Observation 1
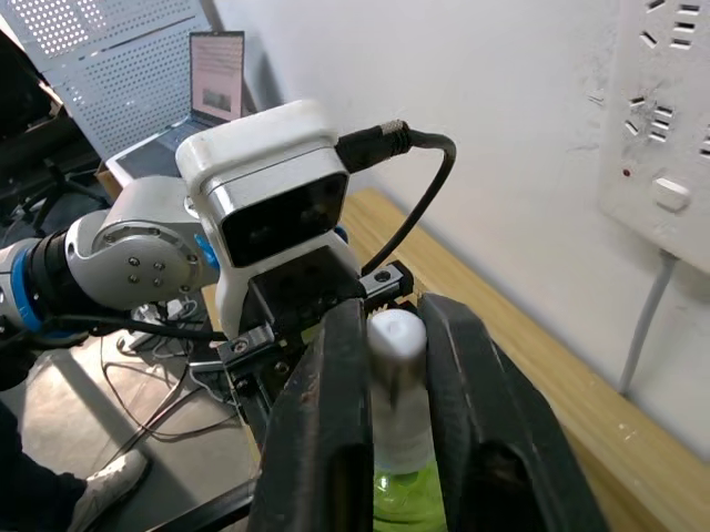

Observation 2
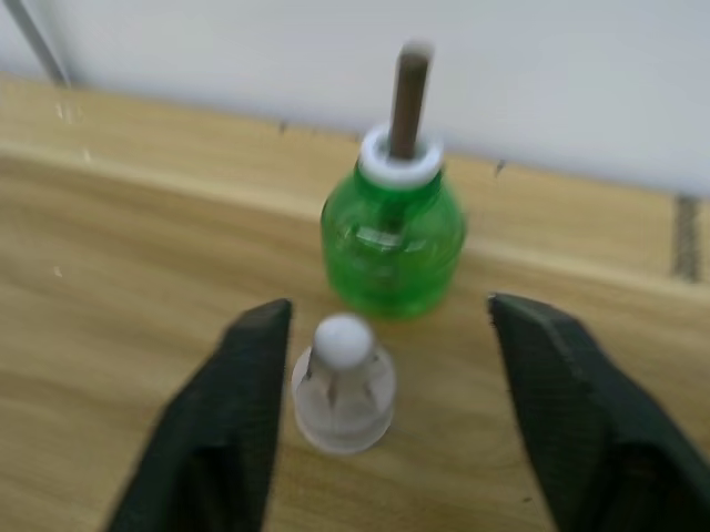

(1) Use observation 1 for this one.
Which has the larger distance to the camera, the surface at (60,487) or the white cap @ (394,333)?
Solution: the surface at (60,487)
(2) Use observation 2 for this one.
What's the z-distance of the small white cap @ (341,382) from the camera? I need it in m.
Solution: 0.096 m
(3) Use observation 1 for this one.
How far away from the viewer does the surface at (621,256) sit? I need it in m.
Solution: 0.291 m
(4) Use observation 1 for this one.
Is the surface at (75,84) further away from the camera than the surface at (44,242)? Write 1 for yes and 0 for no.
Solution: 1
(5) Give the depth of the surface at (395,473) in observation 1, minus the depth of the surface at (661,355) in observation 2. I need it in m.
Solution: -0.027 m
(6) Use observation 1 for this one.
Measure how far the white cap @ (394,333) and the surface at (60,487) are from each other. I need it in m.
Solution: 1.112 m
